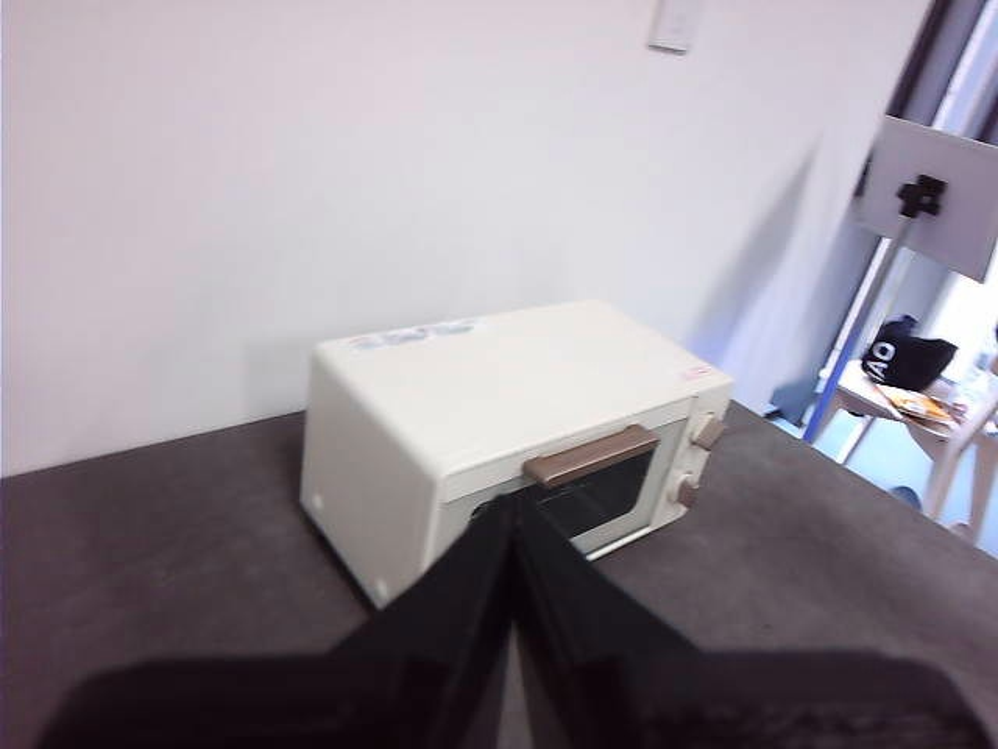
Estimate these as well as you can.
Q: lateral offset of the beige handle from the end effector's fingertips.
Right by 0.033 m.

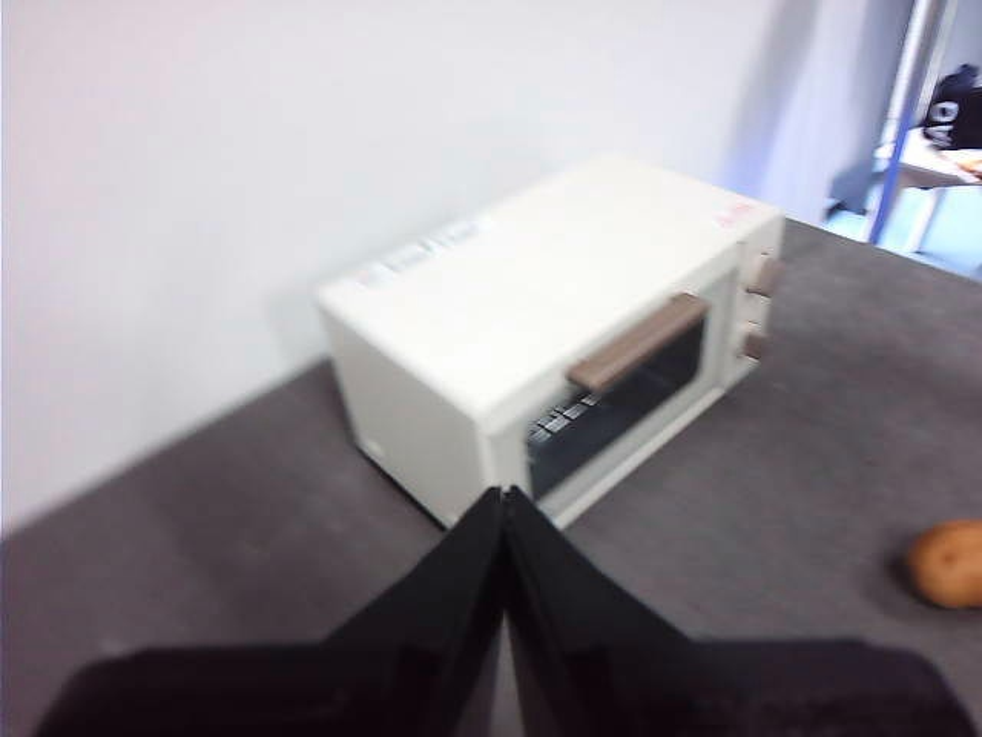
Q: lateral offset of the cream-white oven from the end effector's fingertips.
Right by 0.020 m.

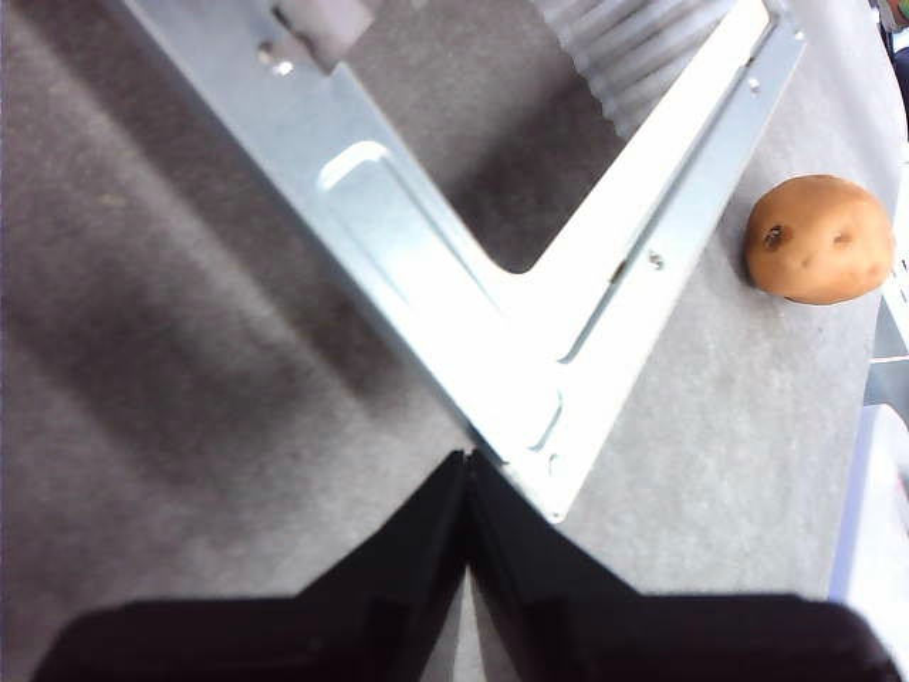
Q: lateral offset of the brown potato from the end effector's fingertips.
Right by 0.161 m.

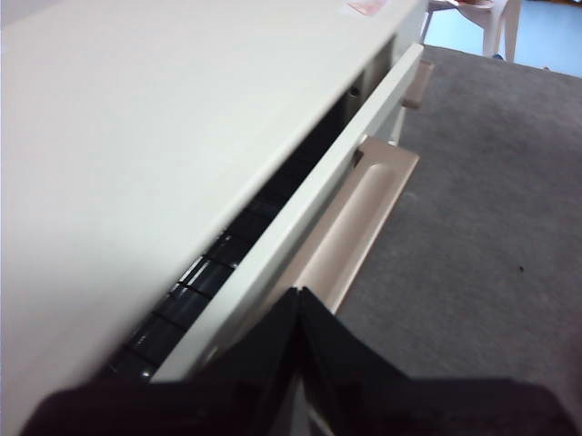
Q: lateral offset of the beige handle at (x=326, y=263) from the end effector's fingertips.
Right by 0.009 m.

